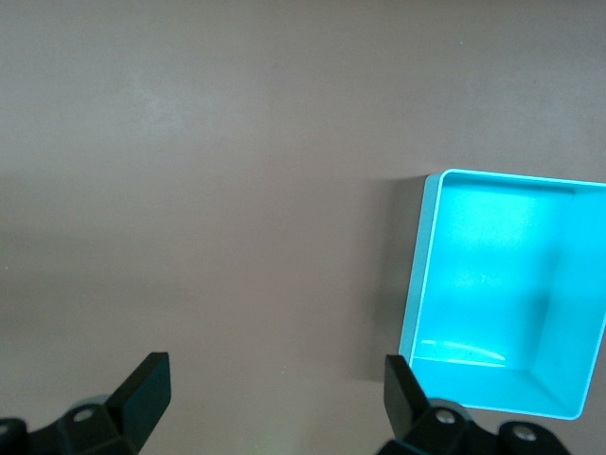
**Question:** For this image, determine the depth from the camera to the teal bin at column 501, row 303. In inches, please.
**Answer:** 22.7 inches

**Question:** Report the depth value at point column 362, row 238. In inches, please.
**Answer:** 22.3 inches

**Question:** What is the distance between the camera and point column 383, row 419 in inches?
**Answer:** 24.6 inches

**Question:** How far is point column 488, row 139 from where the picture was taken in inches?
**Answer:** 20.9 inches

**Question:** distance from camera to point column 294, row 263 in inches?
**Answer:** 22.8 inches

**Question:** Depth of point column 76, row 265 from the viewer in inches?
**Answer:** 23.5 inches

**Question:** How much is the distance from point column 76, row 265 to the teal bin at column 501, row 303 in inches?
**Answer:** 27.2 inches

